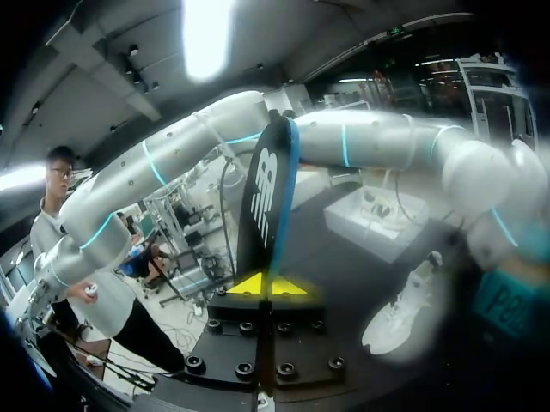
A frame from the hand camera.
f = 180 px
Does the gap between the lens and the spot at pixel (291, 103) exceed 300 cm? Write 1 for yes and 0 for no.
1
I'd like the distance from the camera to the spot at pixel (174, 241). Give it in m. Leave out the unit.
1.947
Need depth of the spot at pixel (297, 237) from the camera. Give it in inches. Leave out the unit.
33.1
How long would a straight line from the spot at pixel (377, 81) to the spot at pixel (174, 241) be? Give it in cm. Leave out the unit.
411.4
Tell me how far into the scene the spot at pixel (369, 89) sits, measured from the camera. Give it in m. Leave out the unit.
2.391
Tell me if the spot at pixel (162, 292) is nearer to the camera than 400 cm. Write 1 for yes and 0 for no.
1
